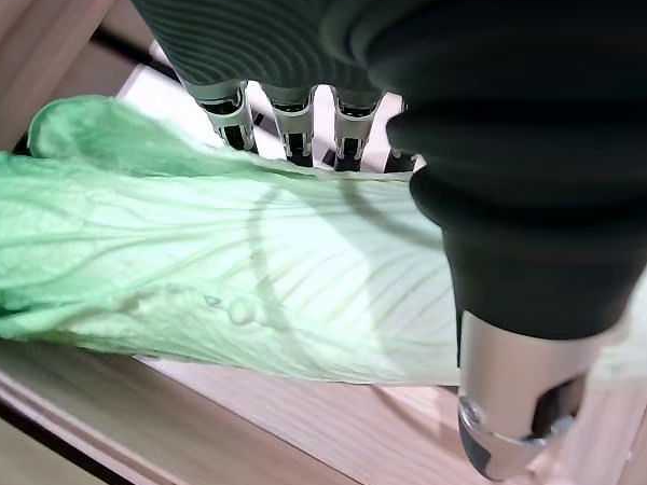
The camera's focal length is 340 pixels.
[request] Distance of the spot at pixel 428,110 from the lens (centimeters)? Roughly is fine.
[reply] 6 cm
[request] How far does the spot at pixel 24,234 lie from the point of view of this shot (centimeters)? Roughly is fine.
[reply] 9 cm
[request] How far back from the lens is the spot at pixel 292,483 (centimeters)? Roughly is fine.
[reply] 10 cm
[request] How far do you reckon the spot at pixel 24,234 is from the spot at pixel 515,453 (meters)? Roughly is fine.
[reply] 0.13 m
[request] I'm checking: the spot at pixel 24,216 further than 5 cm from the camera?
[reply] yes
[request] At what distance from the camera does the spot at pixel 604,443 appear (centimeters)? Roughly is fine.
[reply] 13 cm
